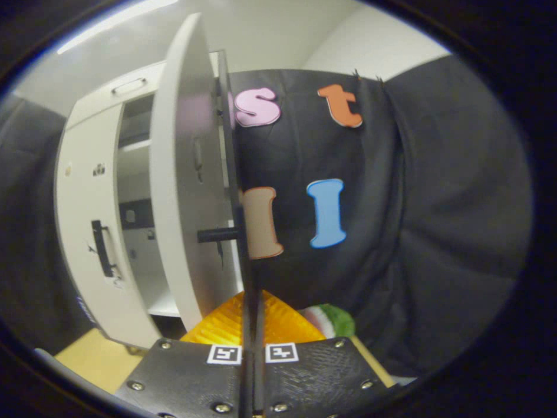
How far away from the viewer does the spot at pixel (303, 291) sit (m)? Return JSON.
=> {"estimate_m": 0.82}
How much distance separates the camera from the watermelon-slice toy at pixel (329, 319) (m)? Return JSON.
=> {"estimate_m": 0.57}
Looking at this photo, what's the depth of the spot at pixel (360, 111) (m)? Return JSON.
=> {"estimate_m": 0.72}
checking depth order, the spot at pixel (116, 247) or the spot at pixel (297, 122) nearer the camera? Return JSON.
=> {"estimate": "spot at pixel (116, 247)"}
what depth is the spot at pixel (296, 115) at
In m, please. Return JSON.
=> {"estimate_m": 0.72}
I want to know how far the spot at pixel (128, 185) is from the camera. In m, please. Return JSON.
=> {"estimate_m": 0.56}
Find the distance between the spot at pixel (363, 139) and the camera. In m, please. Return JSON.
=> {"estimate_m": 0.74}
